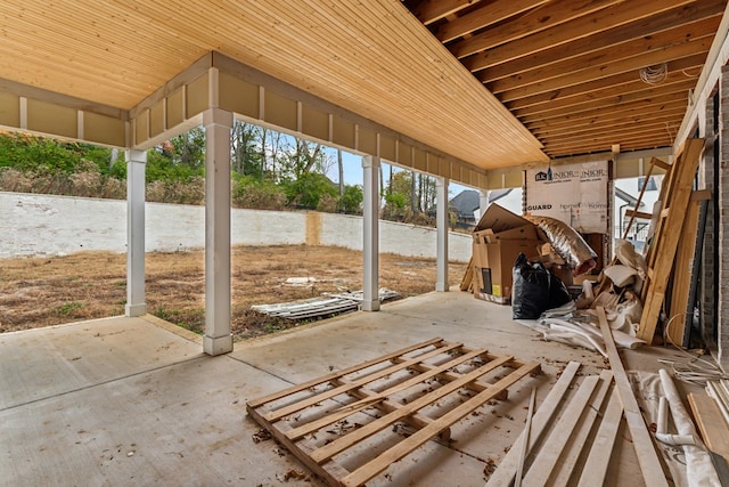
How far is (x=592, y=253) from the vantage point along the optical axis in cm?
573

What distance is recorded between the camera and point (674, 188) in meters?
3.58

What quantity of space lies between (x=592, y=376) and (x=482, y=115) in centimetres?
382

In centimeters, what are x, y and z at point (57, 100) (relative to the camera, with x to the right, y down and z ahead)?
(-369, -171, 408)

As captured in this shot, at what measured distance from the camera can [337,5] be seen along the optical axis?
2658 millimetres

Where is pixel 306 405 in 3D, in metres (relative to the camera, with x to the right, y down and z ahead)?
(-0.36, 1.02, 2.15)

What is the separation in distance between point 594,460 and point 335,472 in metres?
1.24

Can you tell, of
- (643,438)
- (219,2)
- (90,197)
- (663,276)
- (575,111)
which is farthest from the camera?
(90,197)

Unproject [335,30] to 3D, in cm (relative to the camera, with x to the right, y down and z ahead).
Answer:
(-26, -187, 298)

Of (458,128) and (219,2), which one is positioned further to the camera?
(458,128)

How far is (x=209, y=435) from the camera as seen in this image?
6.47 ft

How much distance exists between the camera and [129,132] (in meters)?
4.74

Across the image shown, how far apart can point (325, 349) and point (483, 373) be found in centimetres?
161

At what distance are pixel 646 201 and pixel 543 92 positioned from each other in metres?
11.5

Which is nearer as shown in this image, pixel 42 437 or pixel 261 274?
pixel 42 437

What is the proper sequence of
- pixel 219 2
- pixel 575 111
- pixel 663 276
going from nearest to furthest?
1. pixel 219 2
2. pixel 663 276
3. pixel 575 111

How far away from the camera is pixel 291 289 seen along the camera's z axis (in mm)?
7613

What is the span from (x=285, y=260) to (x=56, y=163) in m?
5.93

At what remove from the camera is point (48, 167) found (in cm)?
773

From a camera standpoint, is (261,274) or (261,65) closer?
(261,65)

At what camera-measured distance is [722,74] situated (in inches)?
108

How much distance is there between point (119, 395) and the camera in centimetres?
252

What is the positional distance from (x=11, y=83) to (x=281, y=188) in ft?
28.6
